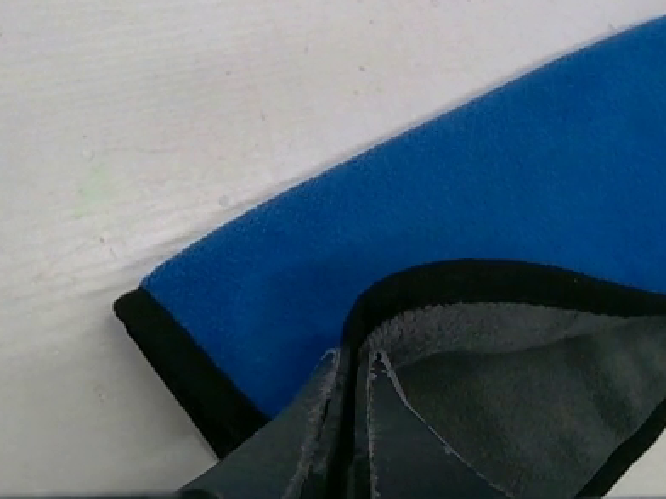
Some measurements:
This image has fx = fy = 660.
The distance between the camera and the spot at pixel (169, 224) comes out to 20.8 centimeters.
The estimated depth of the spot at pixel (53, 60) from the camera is 20.5 centimeters.
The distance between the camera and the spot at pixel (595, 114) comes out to 25.4 centimeters.
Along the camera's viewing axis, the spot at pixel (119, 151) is 20.7 centimeters out.
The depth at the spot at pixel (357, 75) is 24.3 centimeters.
